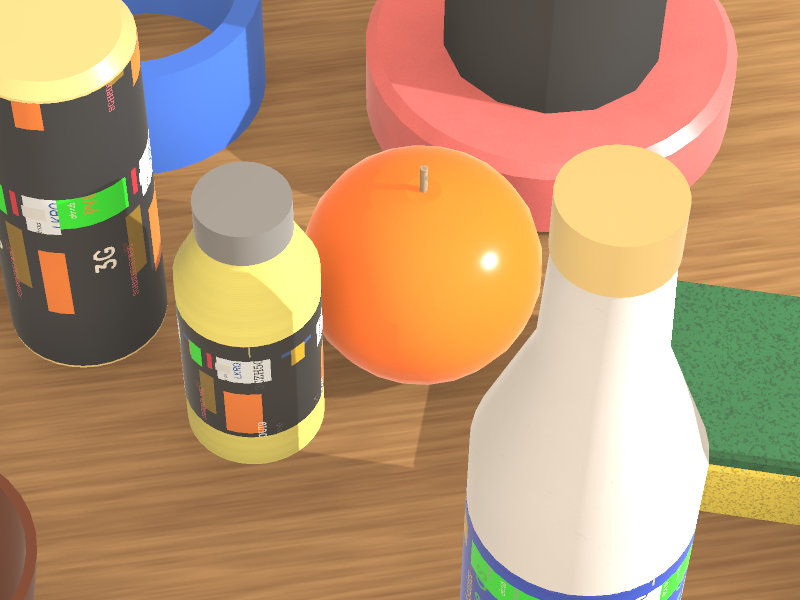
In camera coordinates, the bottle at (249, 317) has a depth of 65.2 cm.
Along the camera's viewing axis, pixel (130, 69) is 64.5 cm out.
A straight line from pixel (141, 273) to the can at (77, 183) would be 5.7 cm long.
